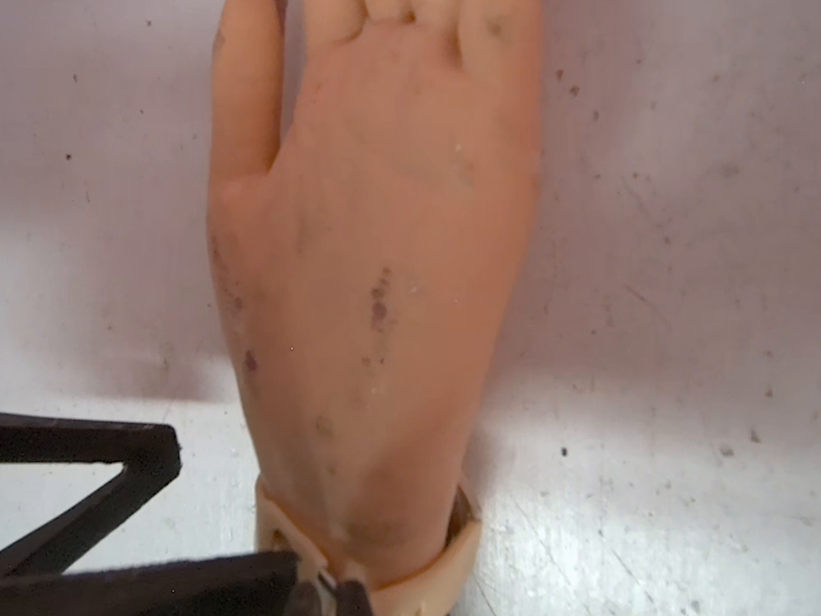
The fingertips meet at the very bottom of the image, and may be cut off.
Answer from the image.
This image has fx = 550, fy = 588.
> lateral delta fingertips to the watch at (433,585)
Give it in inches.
right 0.7 inches
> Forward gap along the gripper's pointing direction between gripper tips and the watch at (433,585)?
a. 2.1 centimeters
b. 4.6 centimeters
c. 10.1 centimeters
a
